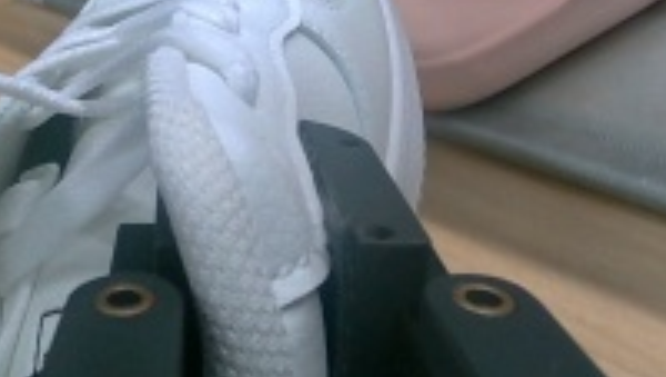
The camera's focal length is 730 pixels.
please estimate depth for the surface at (301, 231)
about 8.8 cm

please estimate depth for the surface at (141, 185)
about 13.3 cm

please estimate depth for the surface at (214, 341)
about 8.0 cm

please estimate depth for the surface at (374, 308)
about 8.1 cm

